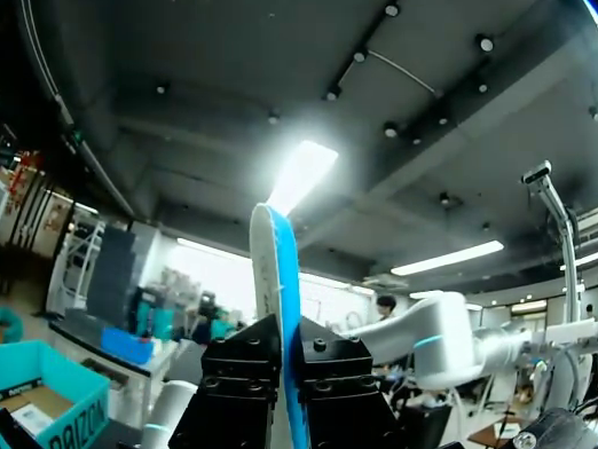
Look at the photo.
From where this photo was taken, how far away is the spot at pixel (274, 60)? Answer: 153.4 centimetres
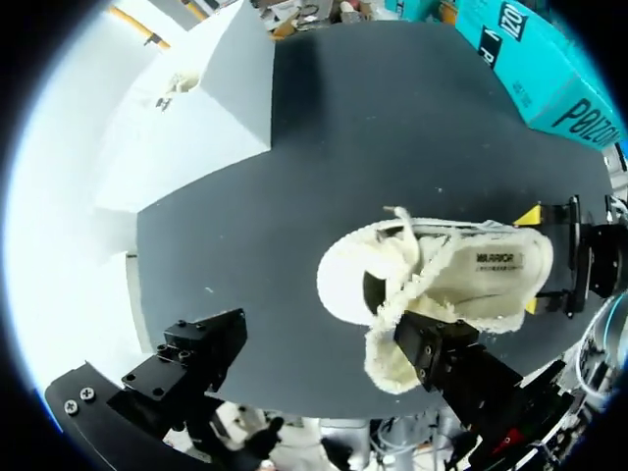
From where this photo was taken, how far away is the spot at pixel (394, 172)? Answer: 20.8 centimetres
